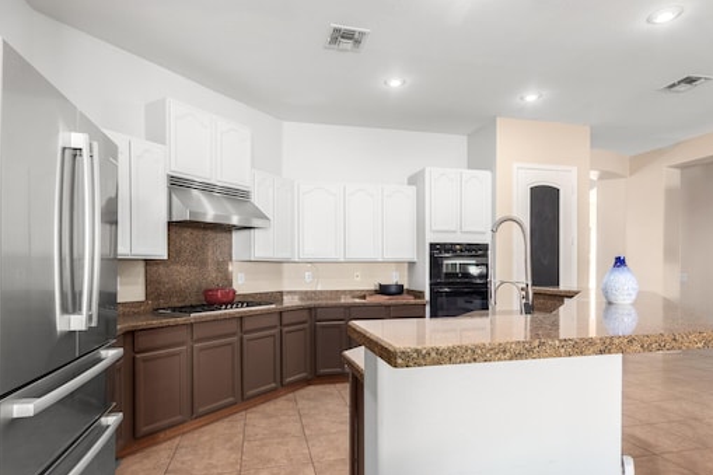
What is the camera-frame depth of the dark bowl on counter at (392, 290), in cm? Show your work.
Edge pixels: (376, 289), (404, 289)
Physical span across the view ≈ 32.1 cm
Span in the image = 404 − 376 = 28 px
Focal length ≈ 430 px
Distance = focal length × physical span ÷ span in the image = 430 × 32.1 ÷ 28 = 493.0 cm
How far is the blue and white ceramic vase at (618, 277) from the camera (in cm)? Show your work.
Edge pixels: (620, 255), (620, 305)
Physical span across the view ≈ 20.3 cm
Span in the image = 305 − 255 = 50 px
Distance = focal length × physical span ÷ span in the image = 430 × 20.3 ÷ 50 = 174.6 cm
